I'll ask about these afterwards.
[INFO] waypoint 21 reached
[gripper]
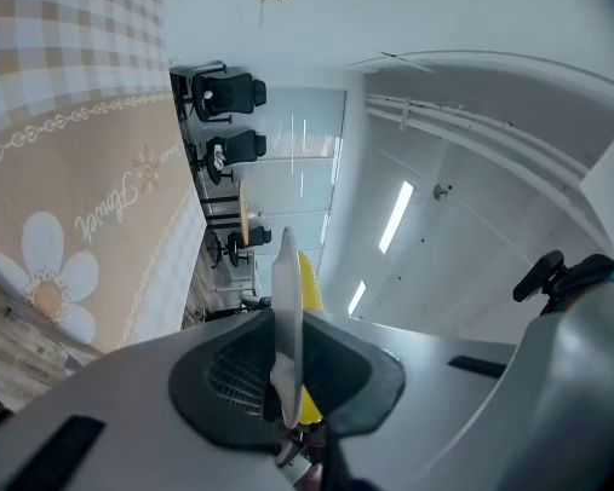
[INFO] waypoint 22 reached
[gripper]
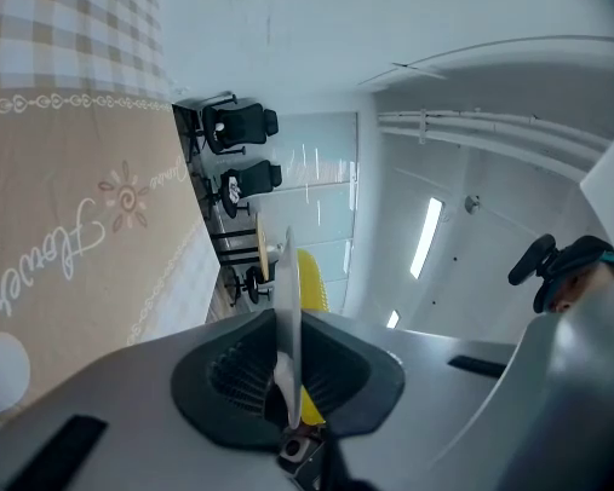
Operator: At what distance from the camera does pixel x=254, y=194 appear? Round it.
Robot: 8 ft
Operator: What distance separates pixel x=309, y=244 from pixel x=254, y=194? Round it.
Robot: 5 ft
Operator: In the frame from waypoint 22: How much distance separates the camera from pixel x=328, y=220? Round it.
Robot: 10 ft
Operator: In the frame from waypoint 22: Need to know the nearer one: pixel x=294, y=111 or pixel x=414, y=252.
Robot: pixel x=294, y=111
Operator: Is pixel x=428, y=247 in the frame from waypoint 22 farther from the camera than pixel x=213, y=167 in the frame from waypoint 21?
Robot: yes
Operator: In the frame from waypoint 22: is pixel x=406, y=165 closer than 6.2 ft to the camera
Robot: no
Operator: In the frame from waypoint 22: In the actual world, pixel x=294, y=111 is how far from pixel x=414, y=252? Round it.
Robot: 10 ft
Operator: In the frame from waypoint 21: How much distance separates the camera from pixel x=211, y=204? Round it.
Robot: 9 ft
